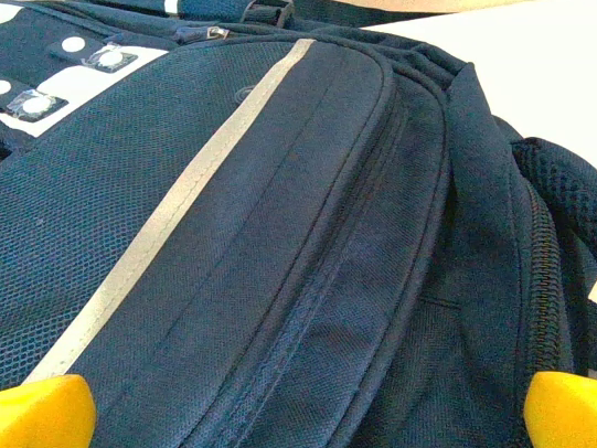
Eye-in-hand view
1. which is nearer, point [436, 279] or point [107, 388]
Point [107, 388]
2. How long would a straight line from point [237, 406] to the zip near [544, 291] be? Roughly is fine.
9 centimetres
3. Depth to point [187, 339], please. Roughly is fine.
13 centimetres
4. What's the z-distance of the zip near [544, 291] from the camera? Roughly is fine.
12 centimetres
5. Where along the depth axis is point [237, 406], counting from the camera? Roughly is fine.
11 centimetres
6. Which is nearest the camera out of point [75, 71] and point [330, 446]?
Point [330, 446]
